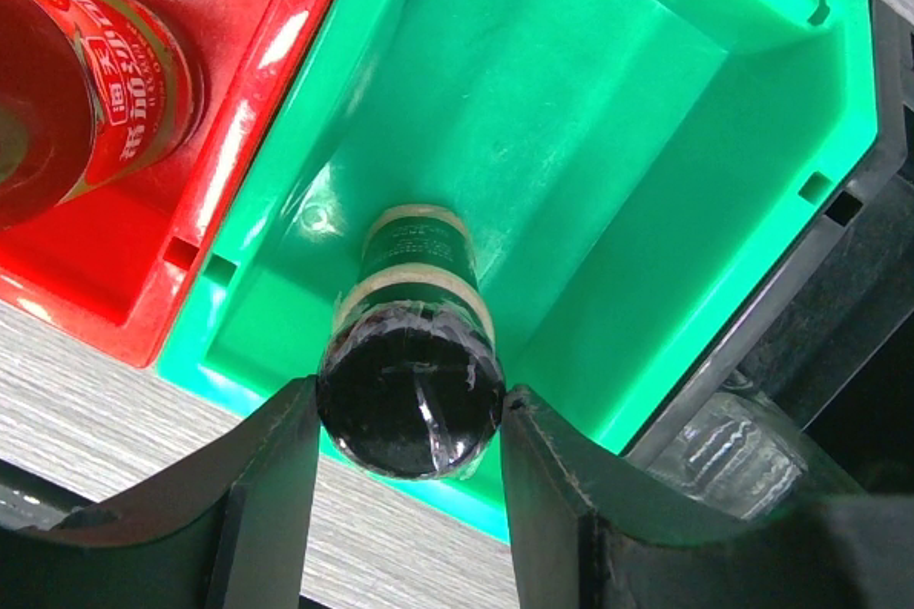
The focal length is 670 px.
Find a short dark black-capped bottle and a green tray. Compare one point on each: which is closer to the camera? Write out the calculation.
Short dark black-capped bottle: at (411, 378), depth ~ 13.6 cm
Green tray: at (601, 92), depth ~ 22.0 cm
Compare the depths: 13.6 < 22.0
Closer to the camera: short dark black-capped bottle
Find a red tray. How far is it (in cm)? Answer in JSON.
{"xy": [95, 266], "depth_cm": 17.9}
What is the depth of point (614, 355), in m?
0.19
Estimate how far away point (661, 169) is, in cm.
22.0
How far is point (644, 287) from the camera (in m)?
0.19
